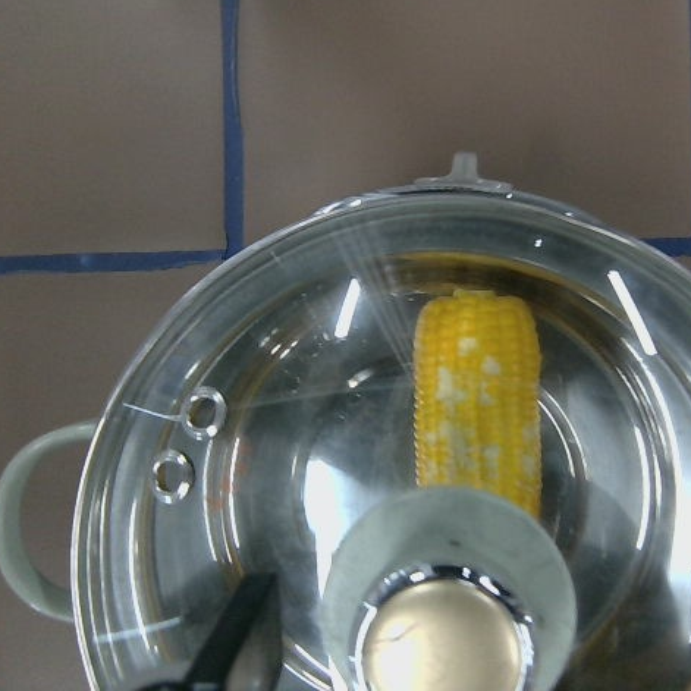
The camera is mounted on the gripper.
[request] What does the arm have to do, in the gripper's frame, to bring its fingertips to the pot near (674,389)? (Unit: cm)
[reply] Looks like 7.7 centimetres right, 3.2 centimetres up and 9.2 centimetres forward.
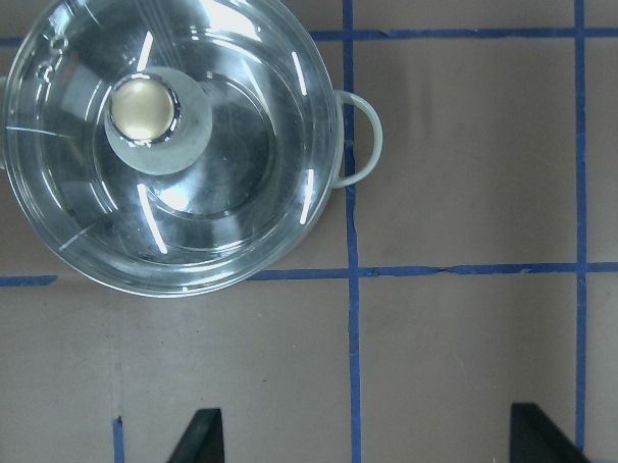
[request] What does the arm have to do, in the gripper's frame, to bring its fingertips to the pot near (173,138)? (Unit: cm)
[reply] Looks like 10.7 centimetres left, 11.1 centimetres up and 13.9 centimetres forward.
